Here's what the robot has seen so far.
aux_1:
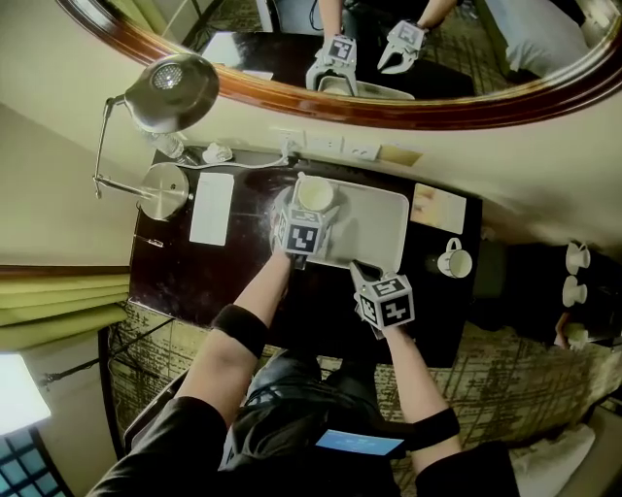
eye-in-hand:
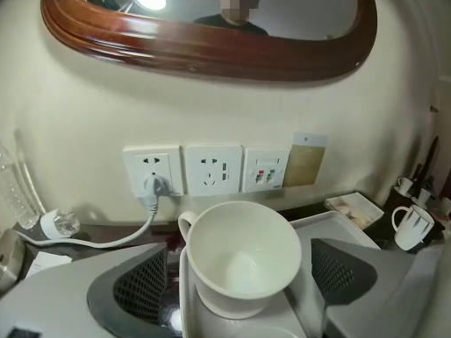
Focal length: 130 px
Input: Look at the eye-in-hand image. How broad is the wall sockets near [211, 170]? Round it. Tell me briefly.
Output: Close to 4 in.
